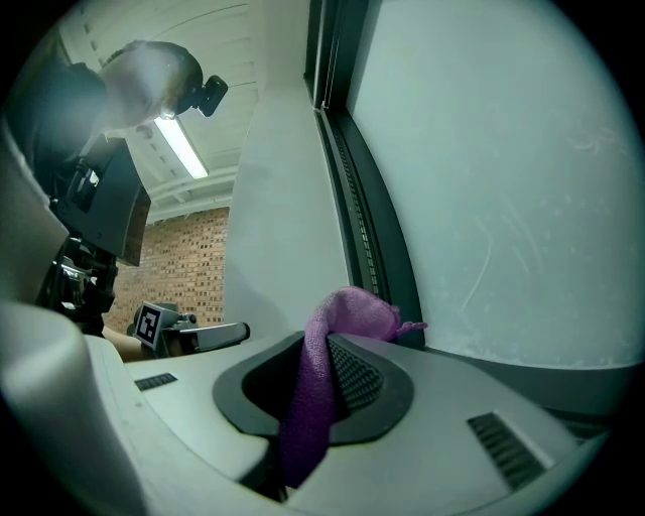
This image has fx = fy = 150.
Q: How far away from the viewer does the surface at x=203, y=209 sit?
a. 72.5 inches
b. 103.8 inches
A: b
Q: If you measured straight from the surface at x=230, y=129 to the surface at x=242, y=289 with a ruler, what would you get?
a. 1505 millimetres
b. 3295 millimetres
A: b
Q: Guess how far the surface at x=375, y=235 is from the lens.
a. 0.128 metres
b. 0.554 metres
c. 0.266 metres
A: c
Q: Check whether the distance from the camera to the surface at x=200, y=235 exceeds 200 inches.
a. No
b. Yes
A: a
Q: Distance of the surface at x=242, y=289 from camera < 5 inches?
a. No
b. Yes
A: a
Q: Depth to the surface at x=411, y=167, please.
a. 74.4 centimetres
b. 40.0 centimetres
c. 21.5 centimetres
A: c
